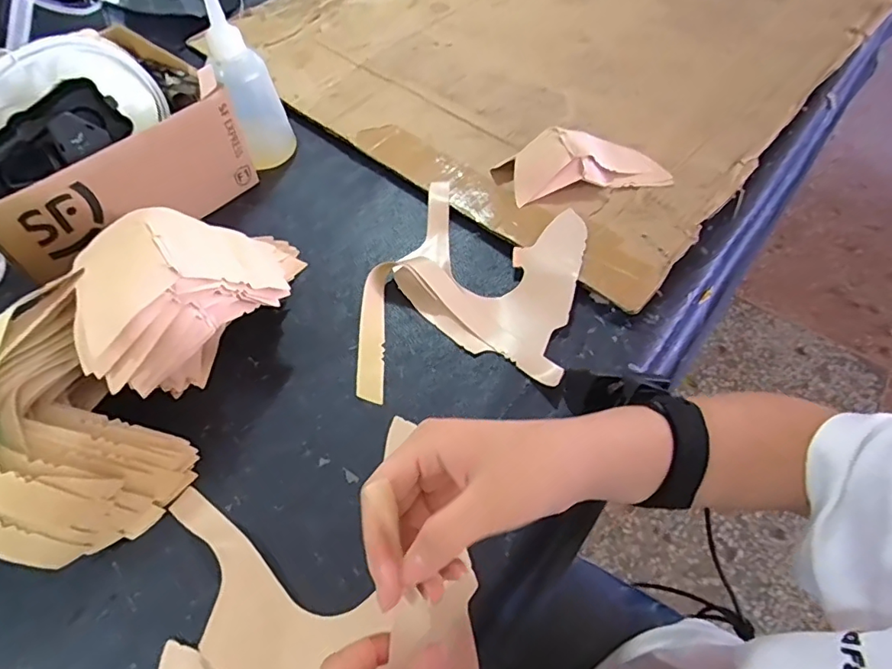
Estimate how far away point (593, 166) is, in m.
0.46
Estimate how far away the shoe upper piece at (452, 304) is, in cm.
42.3
